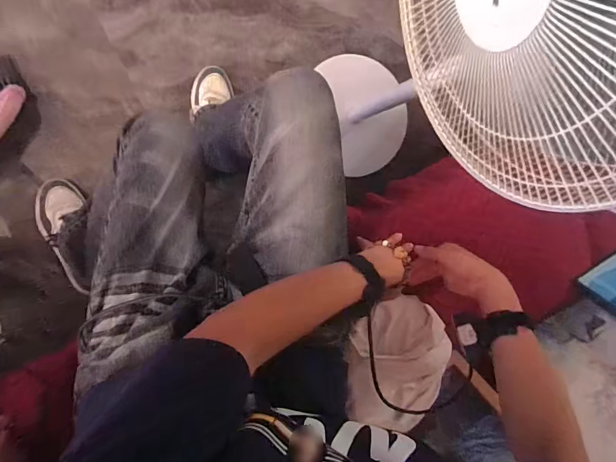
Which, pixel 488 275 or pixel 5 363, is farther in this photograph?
pixel 5 363

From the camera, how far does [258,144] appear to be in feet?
1.841

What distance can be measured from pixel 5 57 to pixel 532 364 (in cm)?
116.8

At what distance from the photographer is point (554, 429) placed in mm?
477

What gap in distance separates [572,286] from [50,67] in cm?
121.6

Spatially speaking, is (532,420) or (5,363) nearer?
(532,420)

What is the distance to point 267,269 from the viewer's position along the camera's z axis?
0.509 meters

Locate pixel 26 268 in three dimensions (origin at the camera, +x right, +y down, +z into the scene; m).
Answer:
(-0.669, 0.088, 0.918)

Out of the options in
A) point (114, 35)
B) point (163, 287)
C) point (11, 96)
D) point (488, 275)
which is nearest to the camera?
point (163, 287)

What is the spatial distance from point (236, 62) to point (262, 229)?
638 millimetres

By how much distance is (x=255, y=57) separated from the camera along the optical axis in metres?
0.986

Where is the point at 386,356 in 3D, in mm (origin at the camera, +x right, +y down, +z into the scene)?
(131, 210, 647)

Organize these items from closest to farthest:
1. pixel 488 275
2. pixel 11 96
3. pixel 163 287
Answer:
pixel 163 287 → pixel 488 275 → pixel 11 96

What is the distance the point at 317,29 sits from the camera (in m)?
1.013

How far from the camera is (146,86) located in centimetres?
94.5

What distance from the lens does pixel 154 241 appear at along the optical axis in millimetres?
510

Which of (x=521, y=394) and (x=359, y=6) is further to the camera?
(x=359, y=6)

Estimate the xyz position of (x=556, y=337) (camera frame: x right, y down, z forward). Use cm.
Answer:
(49.0, 21.0, 76.3)

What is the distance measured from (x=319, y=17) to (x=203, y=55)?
31.8 centimetres

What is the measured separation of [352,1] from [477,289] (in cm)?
83.6

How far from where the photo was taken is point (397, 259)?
1.691 feet

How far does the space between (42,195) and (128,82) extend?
0.330 m

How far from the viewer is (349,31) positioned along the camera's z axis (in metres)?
1.035
